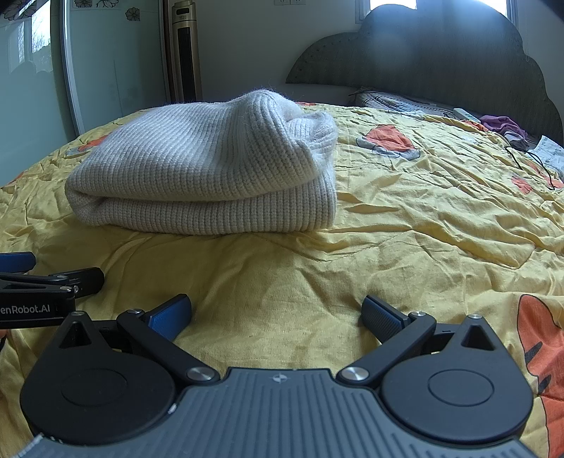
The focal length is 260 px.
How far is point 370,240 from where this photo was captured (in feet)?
0.61

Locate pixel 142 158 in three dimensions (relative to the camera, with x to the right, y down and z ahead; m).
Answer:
(-0.096, -0.055, 0.162)

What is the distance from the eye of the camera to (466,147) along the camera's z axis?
1.345ft

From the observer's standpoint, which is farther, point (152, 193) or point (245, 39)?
point (245, 39)

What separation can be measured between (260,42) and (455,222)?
56.90 inches

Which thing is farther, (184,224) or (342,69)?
(342,69)

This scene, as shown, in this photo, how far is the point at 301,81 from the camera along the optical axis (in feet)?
4.17

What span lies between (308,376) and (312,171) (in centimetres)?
12.6

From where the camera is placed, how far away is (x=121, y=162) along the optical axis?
0.16 metres

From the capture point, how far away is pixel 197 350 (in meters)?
0.12

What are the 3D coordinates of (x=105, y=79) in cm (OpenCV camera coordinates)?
(-78.9, -71.3, 83.5)

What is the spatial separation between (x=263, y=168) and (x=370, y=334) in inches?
4.45

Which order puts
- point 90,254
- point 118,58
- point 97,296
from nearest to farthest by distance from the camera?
point 97,296
point 90,254
point 118,58

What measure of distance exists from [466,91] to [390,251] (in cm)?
162.1

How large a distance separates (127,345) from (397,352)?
3.60 inches

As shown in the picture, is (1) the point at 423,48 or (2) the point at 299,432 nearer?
(2) the point at 299,432

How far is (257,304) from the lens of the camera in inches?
5.68

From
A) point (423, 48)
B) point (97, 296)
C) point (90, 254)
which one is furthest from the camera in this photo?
point (423, 48)

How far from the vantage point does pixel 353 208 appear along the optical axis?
0.725 ft

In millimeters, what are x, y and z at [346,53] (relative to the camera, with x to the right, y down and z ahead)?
(366, -984, 1126)

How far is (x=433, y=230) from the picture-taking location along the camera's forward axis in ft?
0.62

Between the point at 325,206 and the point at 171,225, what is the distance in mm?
114

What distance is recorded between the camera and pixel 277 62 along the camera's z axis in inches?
48.07
